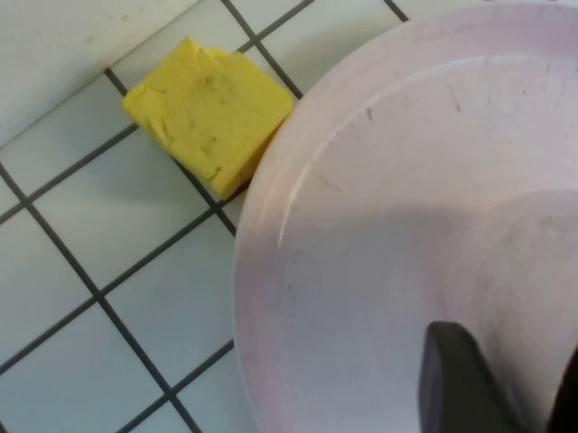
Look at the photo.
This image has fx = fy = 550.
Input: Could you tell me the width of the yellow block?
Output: ~43 millimetres.
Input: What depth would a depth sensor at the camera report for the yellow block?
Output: ~172 millimetres.
